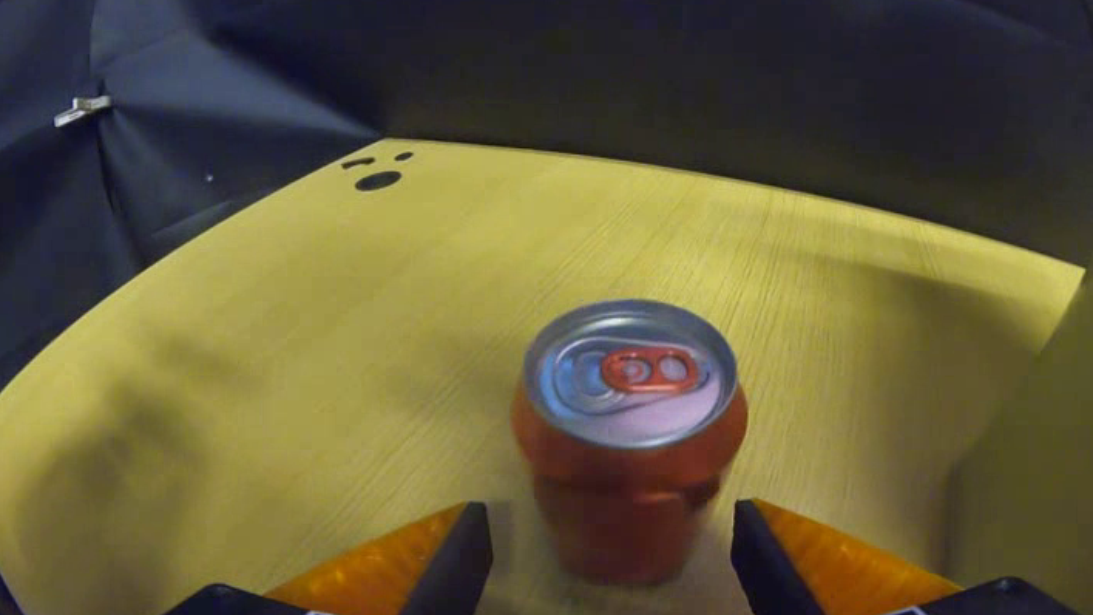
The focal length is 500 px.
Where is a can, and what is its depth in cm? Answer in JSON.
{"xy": [632, 394], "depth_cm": 11.4}
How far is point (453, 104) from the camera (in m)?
0.528
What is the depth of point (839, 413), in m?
0.239
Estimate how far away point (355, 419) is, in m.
0.241
